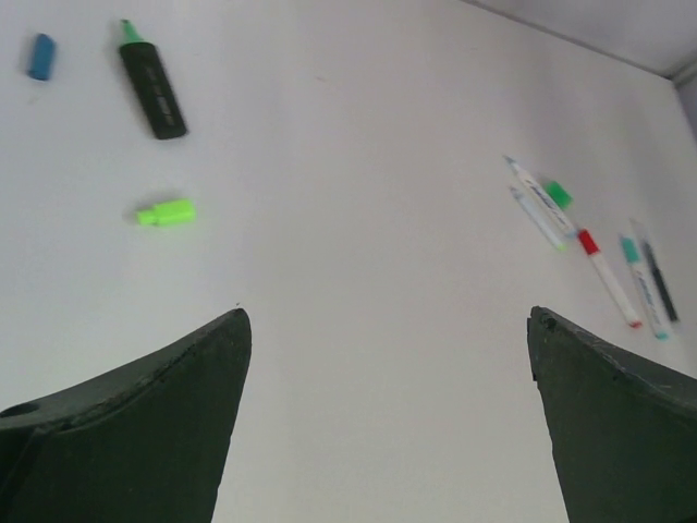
the depth at the small blue plastic cap near (40, 57) (cm)? Answer: 33.7 centimeters
Distance, the thin white teal-ended pen near (644, 288) to the bright green plastic cap near (167, 213) (cm)? Answer: 51.0 centimeters
Which of the thin white teal-ended pen near (644, 288) and the thick black marker near (153, 89) is at the greater distance from the camera? Answer: the thin white teal-ended pen
Give me the depth of point (312, 111). Use cm. Answer: 42.0 centimeters
